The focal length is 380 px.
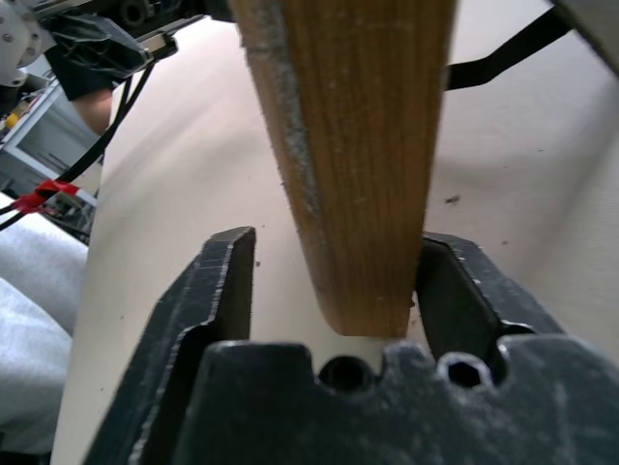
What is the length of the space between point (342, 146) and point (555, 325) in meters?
0.05

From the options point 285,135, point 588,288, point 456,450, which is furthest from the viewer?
point 588,288

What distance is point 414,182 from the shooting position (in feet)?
0.23

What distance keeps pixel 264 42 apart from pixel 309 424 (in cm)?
5.8

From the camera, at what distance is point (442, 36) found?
0.06 metres

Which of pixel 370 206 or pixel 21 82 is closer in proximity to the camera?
pixel 370 206

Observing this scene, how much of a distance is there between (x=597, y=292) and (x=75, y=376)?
257mm

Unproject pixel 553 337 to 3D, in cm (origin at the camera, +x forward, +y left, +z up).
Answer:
(6.2, -4.1, -1.7)

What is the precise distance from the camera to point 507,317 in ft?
0.21

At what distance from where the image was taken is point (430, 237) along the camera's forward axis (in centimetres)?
9.4

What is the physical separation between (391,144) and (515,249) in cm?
7.1

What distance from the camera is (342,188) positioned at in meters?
0.07

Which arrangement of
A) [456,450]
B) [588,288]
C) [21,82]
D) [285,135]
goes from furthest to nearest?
[21,82] > [588,288] > [285,135] > [456,450]

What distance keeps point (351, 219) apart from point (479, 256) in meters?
0.03

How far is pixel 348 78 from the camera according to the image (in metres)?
0.06

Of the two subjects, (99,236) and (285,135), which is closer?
(285,135)

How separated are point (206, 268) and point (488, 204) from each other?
99mm

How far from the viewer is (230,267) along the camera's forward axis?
0.08 meters

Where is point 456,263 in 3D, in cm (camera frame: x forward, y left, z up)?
(7.8, -3.1, -0.6)

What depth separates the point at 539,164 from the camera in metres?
0.13

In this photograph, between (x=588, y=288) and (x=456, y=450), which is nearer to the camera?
(x=456, y=450)

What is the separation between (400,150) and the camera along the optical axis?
0.07m

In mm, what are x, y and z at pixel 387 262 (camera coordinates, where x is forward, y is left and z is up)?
(87, -19, -7)
